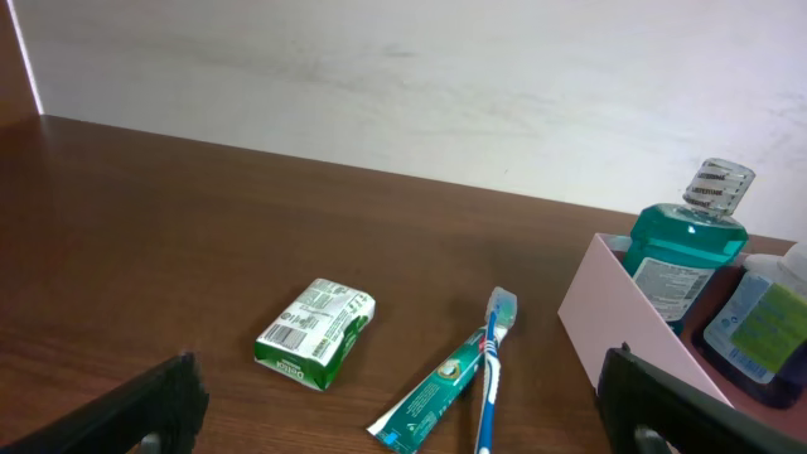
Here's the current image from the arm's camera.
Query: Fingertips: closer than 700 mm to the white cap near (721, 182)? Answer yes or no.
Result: yes
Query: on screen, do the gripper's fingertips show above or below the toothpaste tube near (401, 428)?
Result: above
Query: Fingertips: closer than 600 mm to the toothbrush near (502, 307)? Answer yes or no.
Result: yes
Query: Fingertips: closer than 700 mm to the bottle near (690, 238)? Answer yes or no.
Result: yes
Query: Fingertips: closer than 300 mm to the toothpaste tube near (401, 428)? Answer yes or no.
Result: yes
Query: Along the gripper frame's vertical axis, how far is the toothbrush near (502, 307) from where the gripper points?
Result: down by 138 mm
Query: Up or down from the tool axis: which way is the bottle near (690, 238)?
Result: down
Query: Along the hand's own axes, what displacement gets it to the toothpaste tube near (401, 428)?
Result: left by 1 mm, down by 154 mm, forward by 105 mm
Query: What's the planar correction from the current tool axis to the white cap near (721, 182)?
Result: right by 221 mm, down by 23 mm
